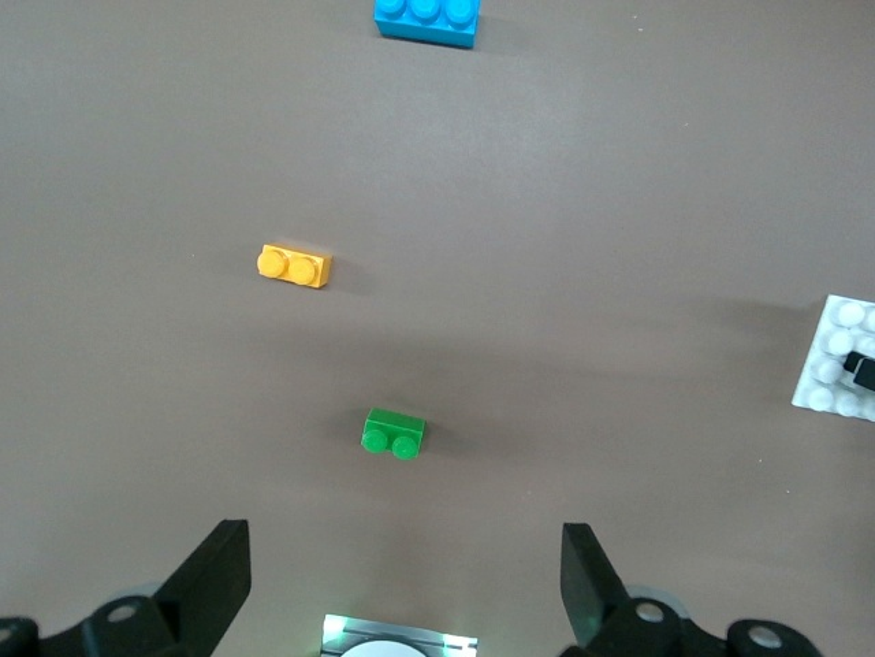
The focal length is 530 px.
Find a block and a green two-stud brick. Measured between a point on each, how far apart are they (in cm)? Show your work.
Block: at (435, 21), depth ~ 48.0 cm
Green two-stud brick: at (390, 431), depth ~ 56.4 cm
Gap in the image plane ~ 39.2 cm
Depth gap = 56.4 - 48.0 = 8.4 cm
Distance = sqrt(gap in the image plane**2 + depth gap**2) = sqrt(39.2**2 + 8.4**2) = 40.1 cm
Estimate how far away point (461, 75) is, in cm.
52.5
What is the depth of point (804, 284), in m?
0.561
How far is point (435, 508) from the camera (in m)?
0.627
